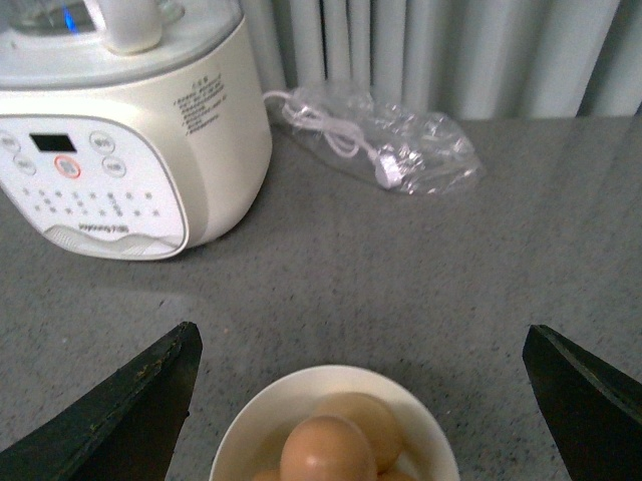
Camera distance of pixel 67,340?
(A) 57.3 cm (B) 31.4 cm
(B) 31.4 cm
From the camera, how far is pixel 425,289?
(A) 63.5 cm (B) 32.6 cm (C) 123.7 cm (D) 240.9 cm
(B) 32.6 cm
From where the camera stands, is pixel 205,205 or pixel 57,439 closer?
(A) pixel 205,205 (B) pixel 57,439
(B) pixel 57,439
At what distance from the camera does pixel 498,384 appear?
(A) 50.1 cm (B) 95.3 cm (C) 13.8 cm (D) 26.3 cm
(D) 26.3 cm
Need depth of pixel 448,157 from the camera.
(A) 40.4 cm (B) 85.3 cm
(A) 40.4 cm
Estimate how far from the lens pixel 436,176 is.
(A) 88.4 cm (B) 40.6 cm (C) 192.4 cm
(B) 40.6 cm
